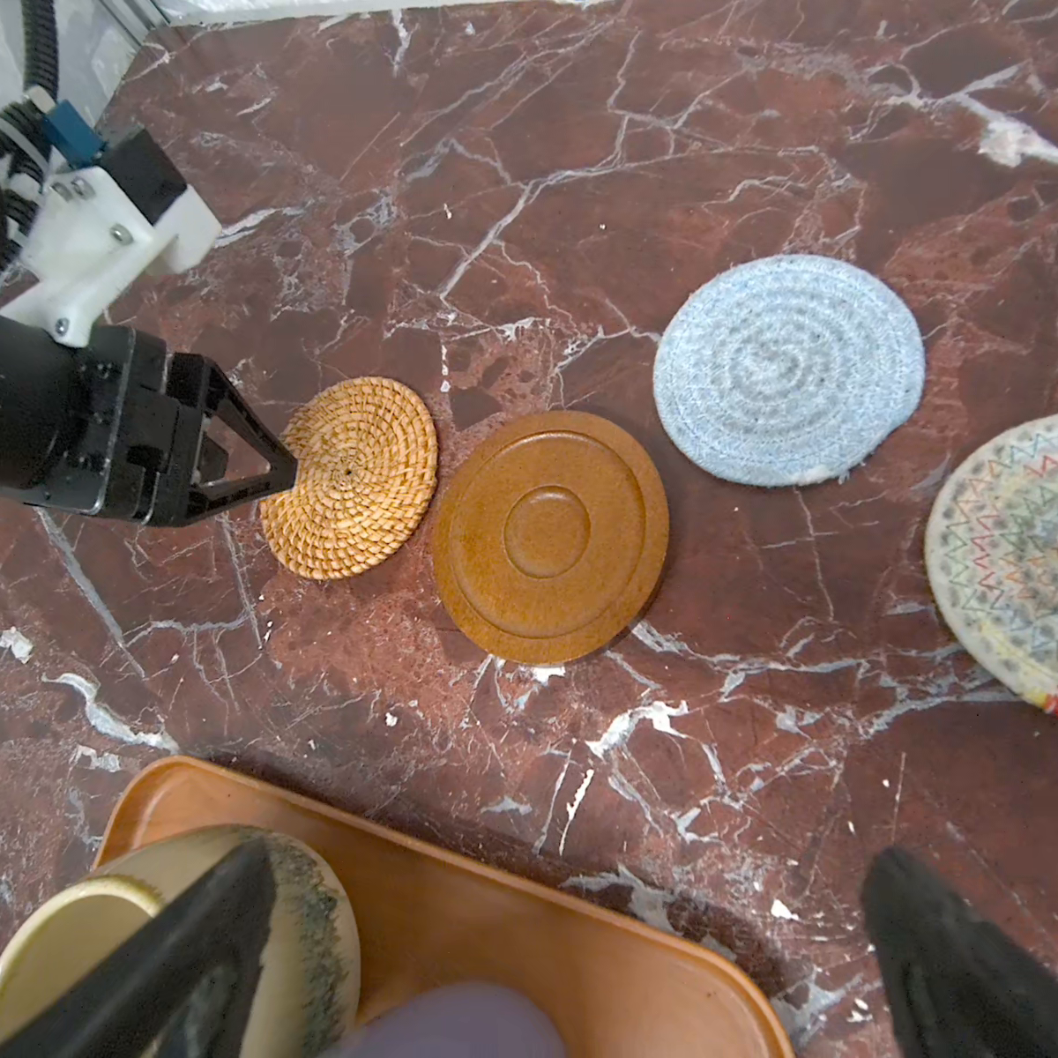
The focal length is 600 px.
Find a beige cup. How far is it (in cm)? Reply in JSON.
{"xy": [79, 927], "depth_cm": 19.0}
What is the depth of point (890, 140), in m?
0.28
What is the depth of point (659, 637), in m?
0.25
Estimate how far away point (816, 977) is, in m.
0.20
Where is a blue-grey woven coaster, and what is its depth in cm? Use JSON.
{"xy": [790, 350], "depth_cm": 25.8}
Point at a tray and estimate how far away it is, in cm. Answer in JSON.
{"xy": [631, 989], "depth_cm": 21.0}
